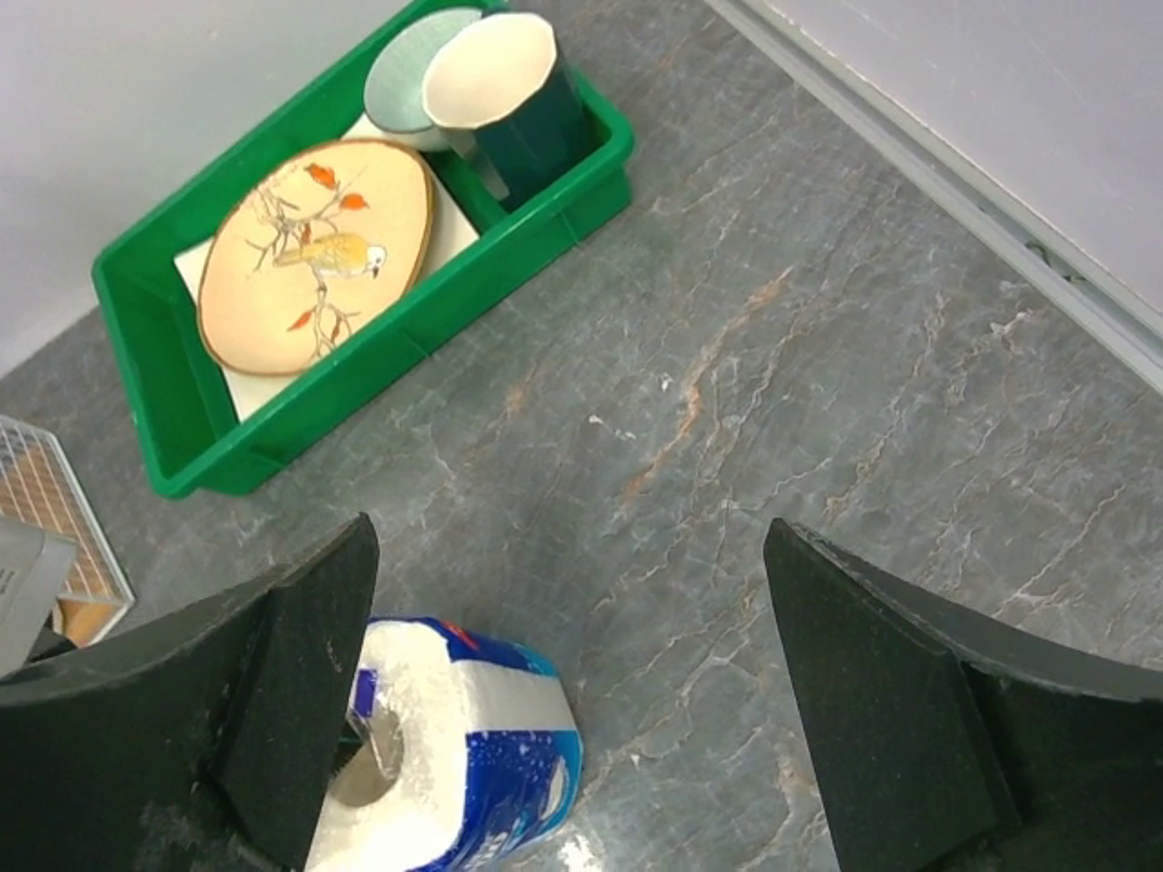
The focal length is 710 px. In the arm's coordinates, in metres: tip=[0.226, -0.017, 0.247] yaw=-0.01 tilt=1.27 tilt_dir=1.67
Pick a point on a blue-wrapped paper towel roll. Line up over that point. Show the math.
Blue-wrapped paper towel roll: at (466, 713)
Where the gripper would land: (736, 643)
Error right in the image ~ -0.090 m
Error up in the image ~ -0.032 m
Image right, in the arm's axes = (cos(yaw), sin(yaw)) = (cos(-0.01), sin(-0.01)) = (1.000, -0.010)
Image up, in the arm's axes = (-sin(yaw), cos(yaw)) = (0.010, 1.000)
Move = error right * image right + error up * image up = -0.090 * (1.000, -0.010) + (-0.032) * (0.010, 1.000) = (-0.090, -0.031) m
Target = tip + move = (0.226, -0.017) + (-0.090, -0.031) = (0.136, -0.048) m
Distance to move = sqrt((-0.090)**2 + (-0.031)**2) = 0.095 m
Already lined up (within 0.02 m)? 0.095 >= 0.02, so no
